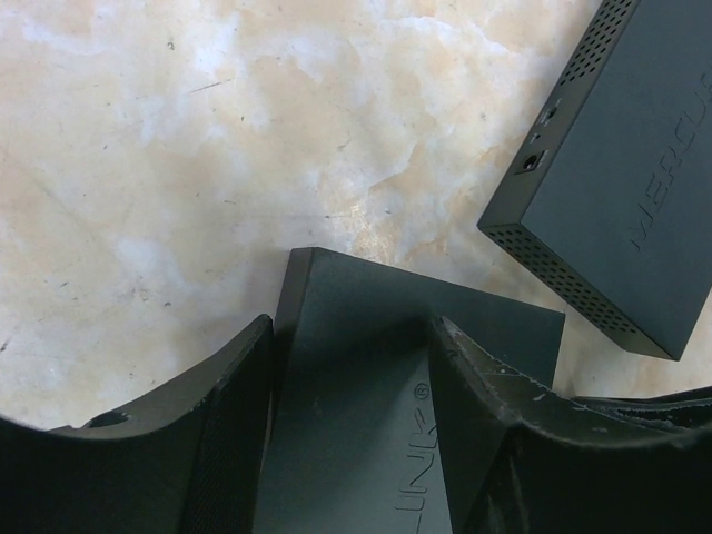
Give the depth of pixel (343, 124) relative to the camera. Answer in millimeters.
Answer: 169 mm, roughly.
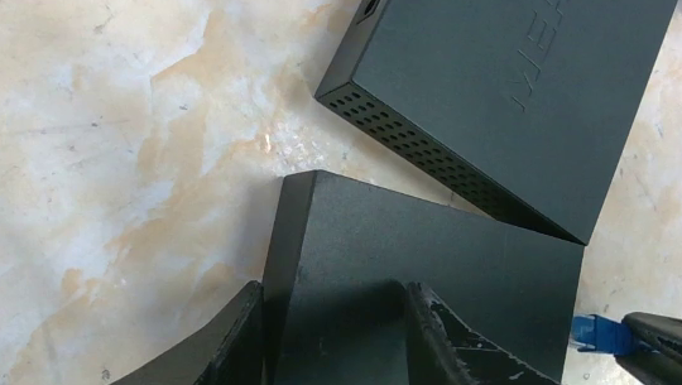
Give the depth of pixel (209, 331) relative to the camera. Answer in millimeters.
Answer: 105 mm, roughly.
